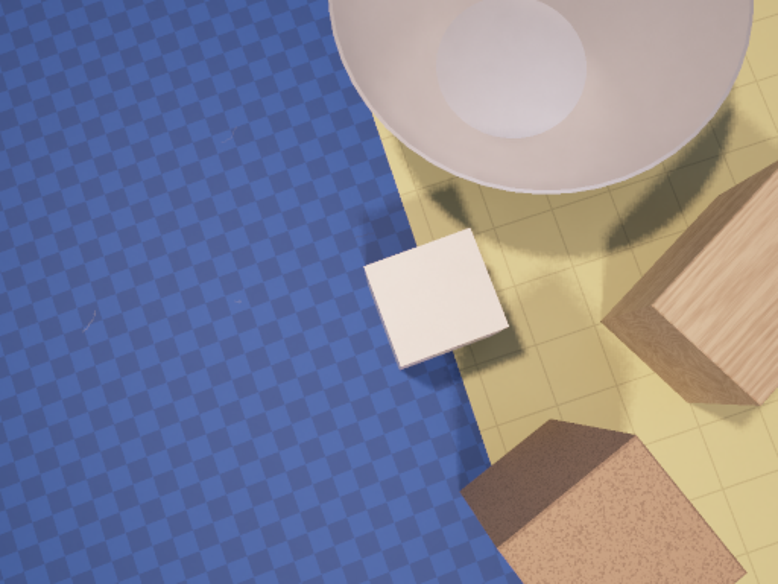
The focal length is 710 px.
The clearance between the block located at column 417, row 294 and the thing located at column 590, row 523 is 4.5 cm.
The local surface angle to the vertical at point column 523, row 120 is 90 deg.
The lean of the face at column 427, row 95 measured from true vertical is 37 deg.
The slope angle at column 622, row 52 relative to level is 54 deg.
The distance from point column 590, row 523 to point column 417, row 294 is 10.8 cm.
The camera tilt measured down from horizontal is 82 deg.
